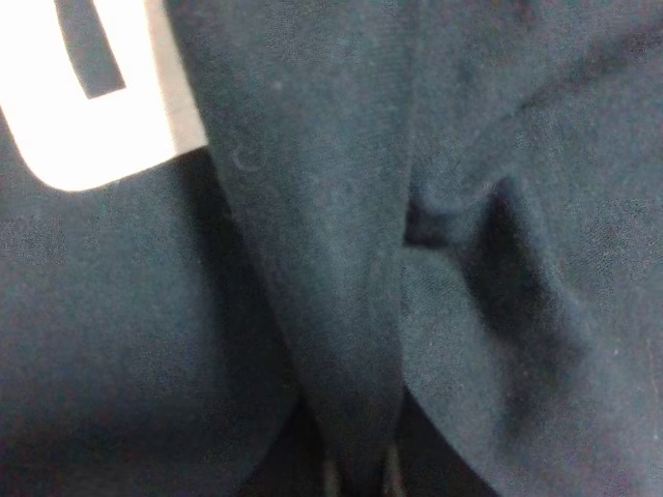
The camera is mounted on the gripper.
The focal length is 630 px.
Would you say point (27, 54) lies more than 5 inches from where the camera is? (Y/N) N
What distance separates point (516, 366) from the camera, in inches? Looks like 6.2 inches.
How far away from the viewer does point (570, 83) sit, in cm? It's 14.2 centimeters away.
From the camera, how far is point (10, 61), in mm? Depth: 108 millimeters.
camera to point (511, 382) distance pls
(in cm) I'd estimate 15.7 centimeters.
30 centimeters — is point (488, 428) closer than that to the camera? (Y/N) Y
